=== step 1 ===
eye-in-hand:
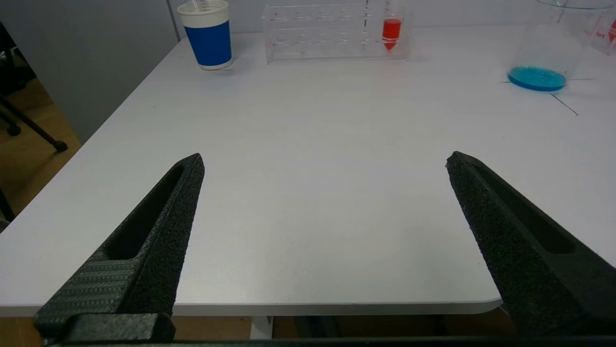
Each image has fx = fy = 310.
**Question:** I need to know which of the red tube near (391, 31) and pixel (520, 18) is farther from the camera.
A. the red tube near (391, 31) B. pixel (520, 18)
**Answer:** B.

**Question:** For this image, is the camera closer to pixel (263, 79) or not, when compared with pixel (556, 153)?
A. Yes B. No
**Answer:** B.

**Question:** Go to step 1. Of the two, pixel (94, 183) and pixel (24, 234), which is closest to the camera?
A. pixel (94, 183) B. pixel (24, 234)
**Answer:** B.

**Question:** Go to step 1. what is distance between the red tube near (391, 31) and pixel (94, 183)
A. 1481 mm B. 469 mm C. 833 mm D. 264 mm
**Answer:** B.

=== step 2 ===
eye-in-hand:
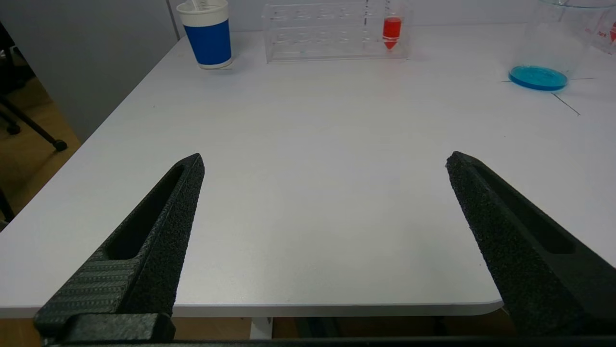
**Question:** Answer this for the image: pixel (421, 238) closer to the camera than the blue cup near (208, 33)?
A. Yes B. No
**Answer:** A.

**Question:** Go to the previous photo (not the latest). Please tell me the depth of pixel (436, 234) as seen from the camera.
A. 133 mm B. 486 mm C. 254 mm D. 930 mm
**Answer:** C.

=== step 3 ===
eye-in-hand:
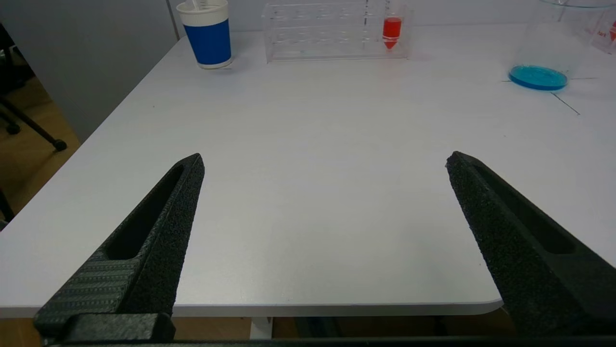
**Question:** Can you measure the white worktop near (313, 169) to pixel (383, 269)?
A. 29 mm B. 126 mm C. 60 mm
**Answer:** B.

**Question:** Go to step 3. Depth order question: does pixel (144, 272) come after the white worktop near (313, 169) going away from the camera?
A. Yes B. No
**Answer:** B.

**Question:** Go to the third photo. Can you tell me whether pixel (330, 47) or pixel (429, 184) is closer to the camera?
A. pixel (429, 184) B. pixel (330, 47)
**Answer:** A.

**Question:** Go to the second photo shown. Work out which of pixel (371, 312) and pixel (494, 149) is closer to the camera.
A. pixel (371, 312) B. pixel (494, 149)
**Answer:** A.

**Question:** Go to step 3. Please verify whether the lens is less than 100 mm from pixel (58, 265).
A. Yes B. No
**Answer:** B.

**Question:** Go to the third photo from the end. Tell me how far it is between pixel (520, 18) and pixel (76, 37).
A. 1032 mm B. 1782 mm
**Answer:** A.

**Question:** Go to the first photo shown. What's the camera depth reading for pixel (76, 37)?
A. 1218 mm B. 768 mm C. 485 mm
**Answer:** B.

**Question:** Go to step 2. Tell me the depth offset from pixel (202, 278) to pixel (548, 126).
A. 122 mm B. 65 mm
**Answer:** A.

